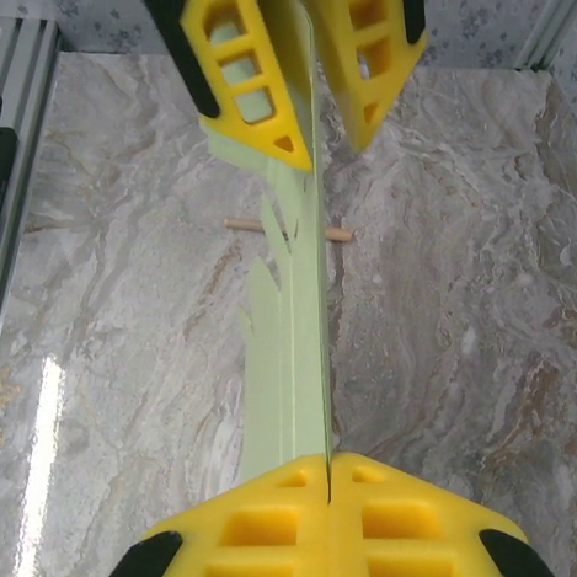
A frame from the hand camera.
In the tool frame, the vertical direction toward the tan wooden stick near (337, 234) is down.
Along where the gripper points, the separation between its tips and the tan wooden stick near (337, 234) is 17.2 inches.
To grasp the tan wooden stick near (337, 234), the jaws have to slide right.
